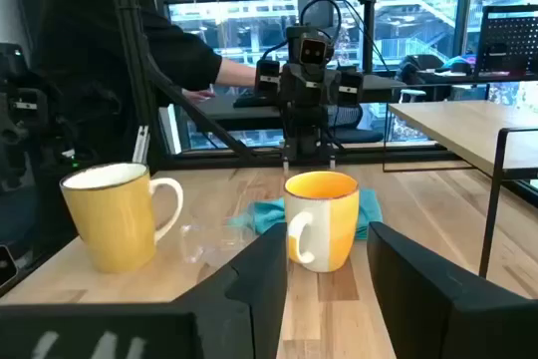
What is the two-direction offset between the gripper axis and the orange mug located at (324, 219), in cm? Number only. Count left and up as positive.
(-1.3, -10.5)

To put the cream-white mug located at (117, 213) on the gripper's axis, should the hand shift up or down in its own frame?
down

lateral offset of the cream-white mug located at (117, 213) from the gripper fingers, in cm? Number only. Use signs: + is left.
+22.7

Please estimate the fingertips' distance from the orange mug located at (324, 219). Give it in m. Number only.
0.236

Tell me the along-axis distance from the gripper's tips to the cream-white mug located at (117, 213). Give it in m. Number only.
0.242

